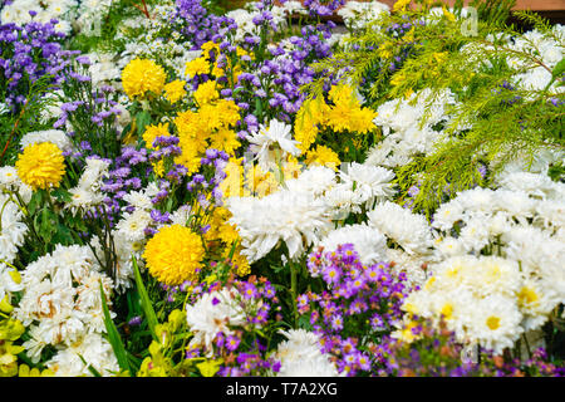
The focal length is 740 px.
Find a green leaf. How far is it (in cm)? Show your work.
Pixel: (114, 336)
Opposite edges: (101, 283), (126, 369)
Span in pixels = sqrt((126 - 101)^2 + (369 - 283)^2) = 90 px
Real span ≈ 10.2 cm
Distance from the camera = focal length * real span / span in pixels = 740 * 10.2 / 90 = 83.9 cm
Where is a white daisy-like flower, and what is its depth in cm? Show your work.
Pixel: (279, 222)
Opposite edges: (230, 222), (329, 219)
Span in pixels = sqrt((329 - 230)^2 + (222 - 219)^2) = 99 px
Real span ≈ 11.0 cm
Distance from the camera = focal length * real span / span in pixels = 740 * 11.0 / 99 = 82.2 cm
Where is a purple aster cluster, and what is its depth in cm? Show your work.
Pixel: (352, 307)
Opposite edges: (344, 244), (360, 373)
Span in pixels = sqrt((360 - 344)^2 + (373 - 244)^2) = 130 px
Real span ≈ 13.7 cm
Distance from the camera = focal length * real span / span in pixels = 740 * 13.7 / 130 = 78.0 cm
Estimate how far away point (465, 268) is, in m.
0.739
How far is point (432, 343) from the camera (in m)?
0.690
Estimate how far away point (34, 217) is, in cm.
96.4
